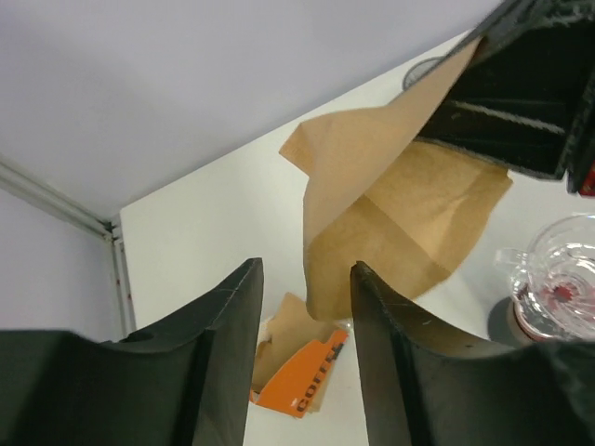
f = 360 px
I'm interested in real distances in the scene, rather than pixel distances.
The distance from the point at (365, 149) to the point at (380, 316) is 8 cm.
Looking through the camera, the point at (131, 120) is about 60 cm away.
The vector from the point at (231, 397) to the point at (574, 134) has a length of 14 cm.
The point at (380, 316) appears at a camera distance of 9 cm.
